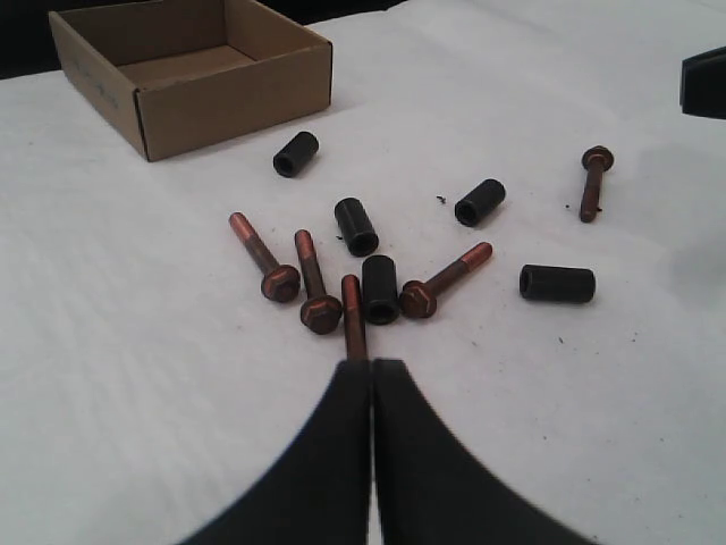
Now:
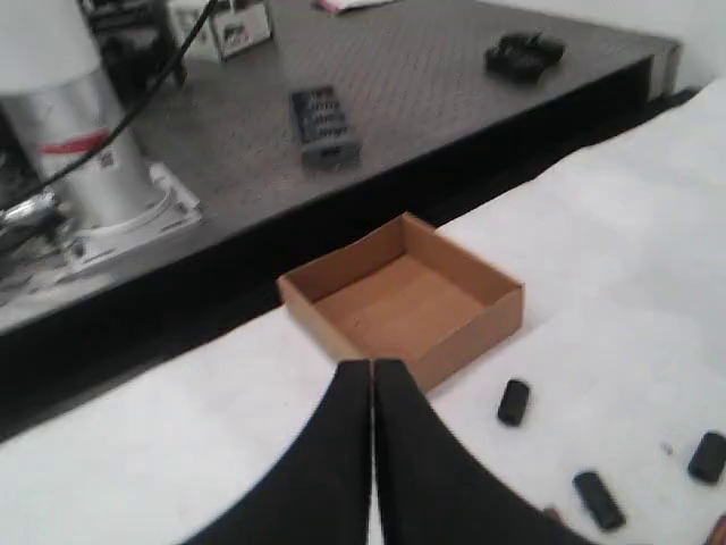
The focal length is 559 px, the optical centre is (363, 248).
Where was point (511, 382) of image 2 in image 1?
[300, 133]
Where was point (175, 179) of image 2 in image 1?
out of view
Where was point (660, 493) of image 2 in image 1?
[424, 230]
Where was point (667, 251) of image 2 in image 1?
[495, 70]
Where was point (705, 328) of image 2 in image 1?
[511, 123]
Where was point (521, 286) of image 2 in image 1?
[327, 44]
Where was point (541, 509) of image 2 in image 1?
[295, 234]
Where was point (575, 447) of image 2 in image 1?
[350, 194]
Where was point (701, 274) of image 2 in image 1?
[521, 87]
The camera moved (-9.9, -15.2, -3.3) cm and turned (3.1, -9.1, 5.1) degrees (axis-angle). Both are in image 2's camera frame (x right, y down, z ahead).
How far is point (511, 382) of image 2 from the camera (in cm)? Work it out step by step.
In image 1: (300, 133)
Lens distortion: small
Without the rotation = (300, 133) rotated by (-3.1, 9.1, -5.1) degrees = (381, 167)
Shift in y = 167 − 382 = -215 px
Pixels from centre = 167 − 248 = -81 px
Depth = (focal length × move down − pixels from centre × move ahead) / shift = (559 × (-15.2) − (-81) × (-3.3)) / (-215) = (-8496.8 − 267.3) / (-215) = -8764.1 / (-215) = 40.8 cm
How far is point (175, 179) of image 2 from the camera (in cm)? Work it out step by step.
In image 1: out of view, so can't triangulate
Depth ≈ 60.6 cm
